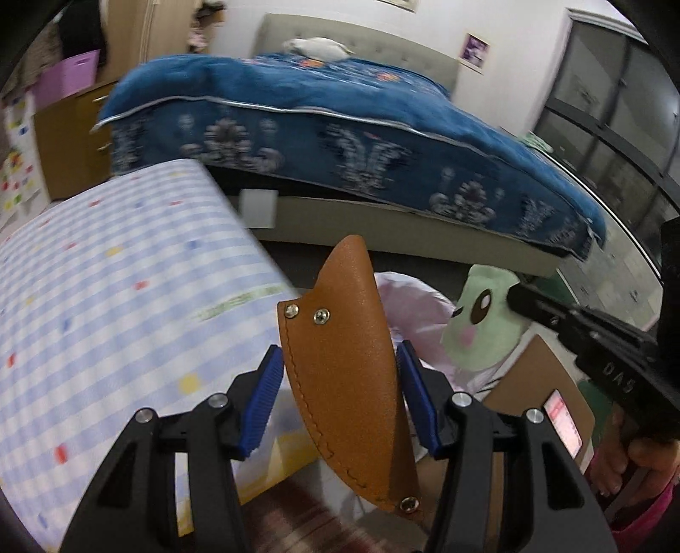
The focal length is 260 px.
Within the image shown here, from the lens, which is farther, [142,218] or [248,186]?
[248,186]

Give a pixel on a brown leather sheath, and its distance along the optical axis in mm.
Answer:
(340,409), 101 mm

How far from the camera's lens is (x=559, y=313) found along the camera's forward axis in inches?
4.38

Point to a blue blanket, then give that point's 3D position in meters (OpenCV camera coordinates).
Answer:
(340,110), at (0.002, -0.337, 0.417)

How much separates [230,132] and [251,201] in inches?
7.02

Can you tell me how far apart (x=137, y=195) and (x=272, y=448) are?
1.191ft

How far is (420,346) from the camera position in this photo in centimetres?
55.0

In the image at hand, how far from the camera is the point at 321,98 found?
40.1 cm

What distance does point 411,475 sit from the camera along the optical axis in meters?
0.083

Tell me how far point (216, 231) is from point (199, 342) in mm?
138

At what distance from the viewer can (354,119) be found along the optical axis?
43.0cm

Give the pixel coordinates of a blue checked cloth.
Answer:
(106, 297)

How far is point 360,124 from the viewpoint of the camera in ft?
1.458

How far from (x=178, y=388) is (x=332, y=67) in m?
2.029

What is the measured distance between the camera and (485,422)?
0.201ft

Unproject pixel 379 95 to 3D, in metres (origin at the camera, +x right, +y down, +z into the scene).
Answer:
(0.083, -0.394, 0.427)

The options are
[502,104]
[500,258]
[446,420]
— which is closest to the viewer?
[446,420]

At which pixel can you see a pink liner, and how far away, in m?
(408, 294), 0.510 m

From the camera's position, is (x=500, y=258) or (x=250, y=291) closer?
(x=250, y=291)

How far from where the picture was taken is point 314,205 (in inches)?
24.35

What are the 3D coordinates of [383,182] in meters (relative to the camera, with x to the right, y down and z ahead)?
(0.101, -0.239, 0.557)
